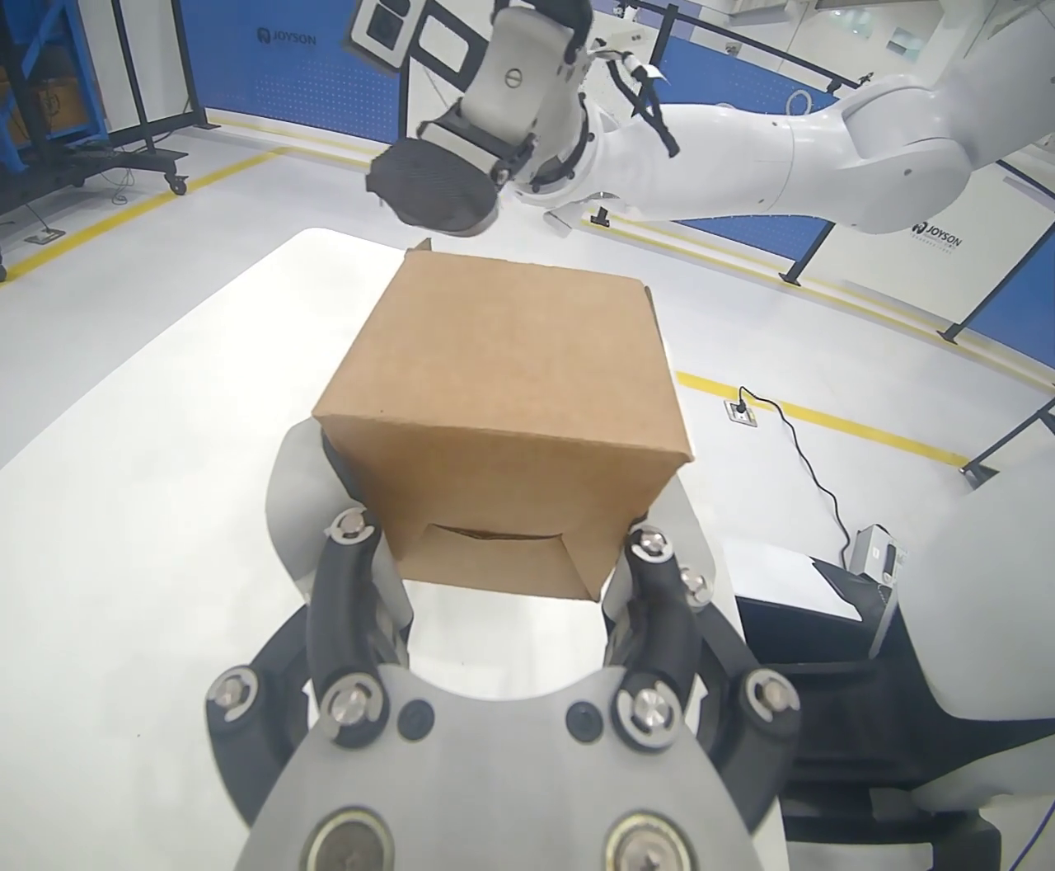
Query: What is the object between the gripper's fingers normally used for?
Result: It is normally used for packing, storing or shipping things.
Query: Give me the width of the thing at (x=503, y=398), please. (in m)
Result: ~0.081 m.
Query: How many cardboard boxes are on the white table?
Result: Just one.
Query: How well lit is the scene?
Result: The scene is brightly and fairly evenly lit.
